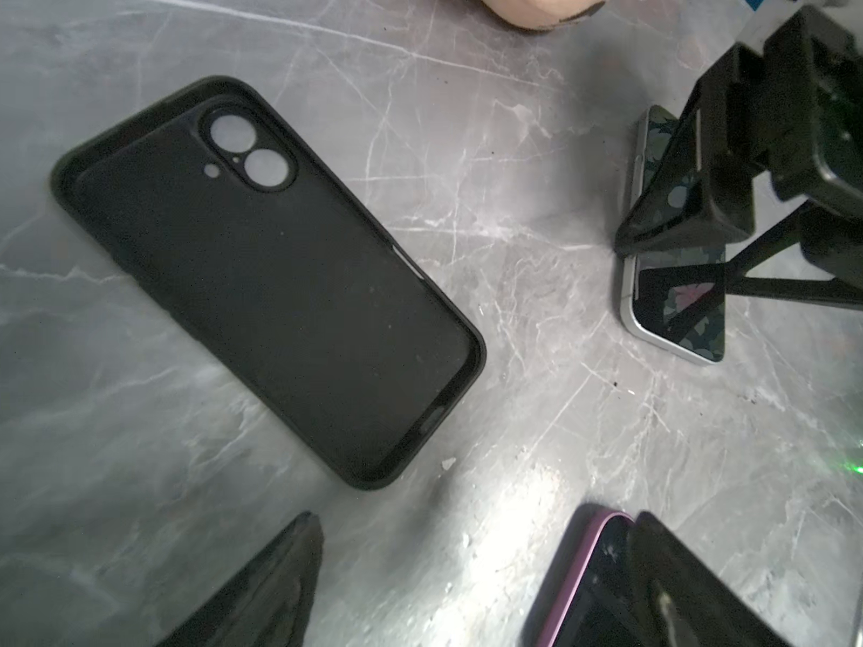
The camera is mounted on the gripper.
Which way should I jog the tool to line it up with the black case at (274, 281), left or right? left
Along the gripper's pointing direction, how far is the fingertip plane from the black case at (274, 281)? 2.9 in
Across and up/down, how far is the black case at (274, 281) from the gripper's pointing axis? left by 3.1 in / up by 1.6 in
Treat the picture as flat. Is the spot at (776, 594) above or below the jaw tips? below
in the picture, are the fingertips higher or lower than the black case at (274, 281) lower
